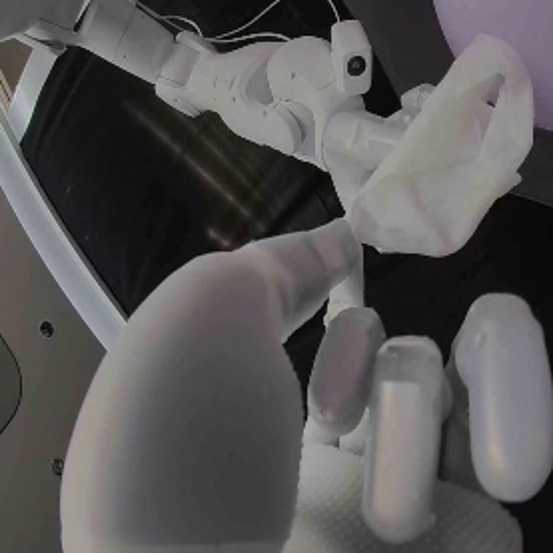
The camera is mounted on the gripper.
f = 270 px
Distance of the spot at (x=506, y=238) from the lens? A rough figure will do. 0.6m
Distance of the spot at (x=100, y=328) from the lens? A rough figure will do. 1.3m
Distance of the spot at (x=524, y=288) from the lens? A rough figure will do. 0.5m
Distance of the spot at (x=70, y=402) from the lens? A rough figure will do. 1.0m
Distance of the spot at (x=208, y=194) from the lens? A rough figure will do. 1.3m
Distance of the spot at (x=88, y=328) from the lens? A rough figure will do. 1.3m
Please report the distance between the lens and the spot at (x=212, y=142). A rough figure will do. 1.2m
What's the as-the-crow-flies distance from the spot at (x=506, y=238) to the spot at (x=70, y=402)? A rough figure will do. 1.8m
